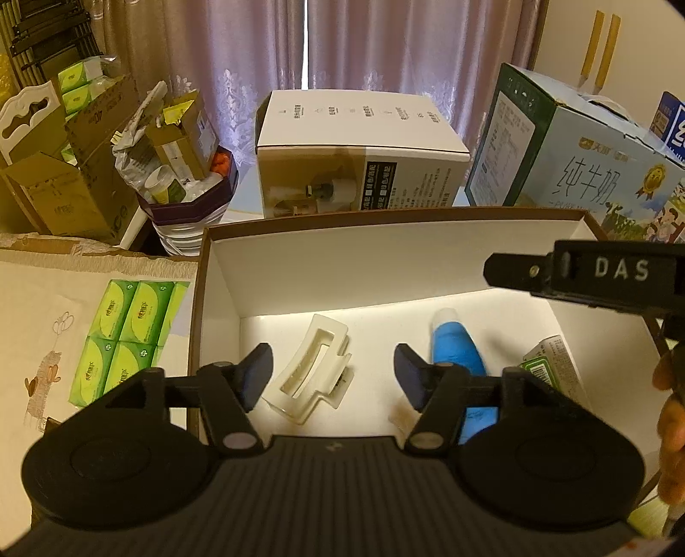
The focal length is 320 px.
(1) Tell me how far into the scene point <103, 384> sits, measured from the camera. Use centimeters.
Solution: 39
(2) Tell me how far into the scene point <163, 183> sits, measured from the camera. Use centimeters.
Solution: 69
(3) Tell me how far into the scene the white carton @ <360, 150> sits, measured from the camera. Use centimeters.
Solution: 24
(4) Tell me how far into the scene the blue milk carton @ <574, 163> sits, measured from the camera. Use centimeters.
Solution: 24
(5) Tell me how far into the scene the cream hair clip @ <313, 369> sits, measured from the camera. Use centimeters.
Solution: 24
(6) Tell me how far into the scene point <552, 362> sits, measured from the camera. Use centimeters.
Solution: 22
